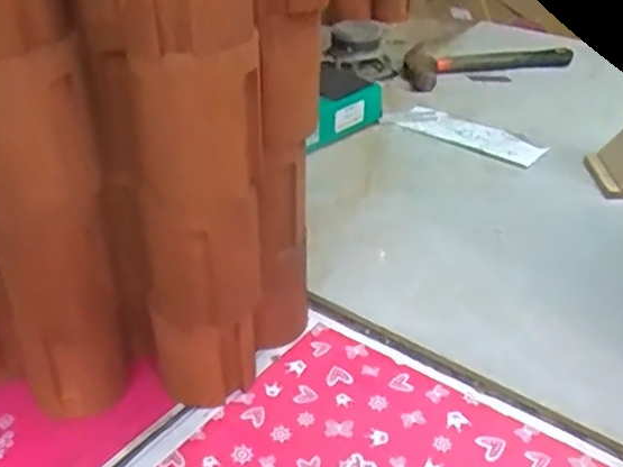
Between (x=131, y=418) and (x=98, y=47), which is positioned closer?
(x=98, y=47)

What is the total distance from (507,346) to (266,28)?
33.3 cm

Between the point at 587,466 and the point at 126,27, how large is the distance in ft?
1.42

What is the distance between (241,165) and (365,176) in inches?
14.93

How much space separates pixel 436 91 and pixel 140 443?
63.1 centimetres

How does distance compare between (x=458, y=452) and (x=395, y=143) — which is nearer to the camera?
(x=458, y=452)

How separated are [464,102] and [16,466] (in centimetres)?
68.4

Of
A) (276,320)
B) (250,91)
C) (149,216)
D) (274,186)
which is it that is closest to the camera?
(250,91)

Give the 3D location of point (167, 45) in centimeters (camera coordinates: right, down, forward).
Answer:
(-7.9, -10.4, 38.8)

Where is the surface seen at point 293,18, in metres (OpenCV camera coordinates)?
(-0.012, -0.138, 0.455)

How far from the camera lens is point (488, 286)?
0.66 metres

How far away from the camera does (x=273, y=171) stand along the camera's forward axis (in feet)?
1.67

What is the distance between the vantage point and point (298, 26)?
0.46 meters

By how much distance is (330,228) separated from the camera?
28.42 inches

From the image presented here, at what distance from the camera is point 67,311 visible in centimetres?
50.9

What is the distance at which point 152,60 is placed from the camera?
398 mm

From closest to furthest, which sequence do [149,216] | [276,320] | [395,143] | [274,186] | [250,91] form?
[250,91]
[149,216]
[274,186]
[276,320]
[395,143]

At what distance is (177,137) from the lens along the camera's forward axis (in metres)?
0.42

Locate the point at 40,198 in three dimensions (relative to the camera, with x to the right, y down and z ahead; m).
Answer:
(-0.177, -0.023, 0.454)

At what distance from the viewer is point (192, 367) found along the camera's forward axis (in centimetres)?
52.2

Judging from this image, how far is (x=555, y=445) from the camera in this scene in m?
0.53

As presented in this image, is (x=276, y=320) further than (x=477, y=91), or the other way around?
(x=477, y=91)

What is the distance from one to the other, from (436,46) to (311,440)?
2.321 ft
